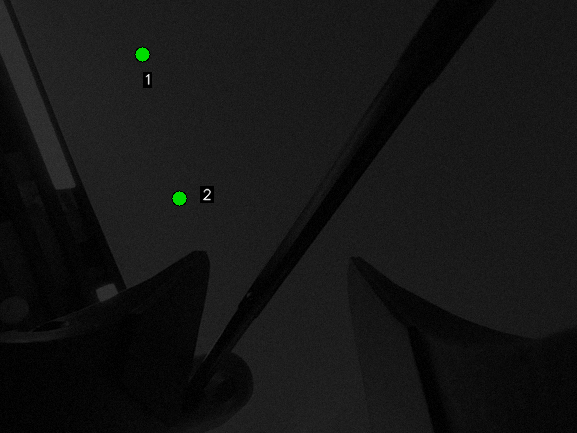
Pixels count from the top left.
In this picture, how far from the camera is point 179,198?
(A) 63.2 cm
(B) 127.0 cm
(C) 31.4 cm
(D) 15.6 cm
(A) 63.2 cm
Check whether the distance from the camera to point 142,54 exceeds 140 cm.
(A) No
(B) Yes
(A) No
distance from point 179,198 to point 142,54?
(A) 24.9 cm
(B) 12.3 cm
(A) 24.9 cm
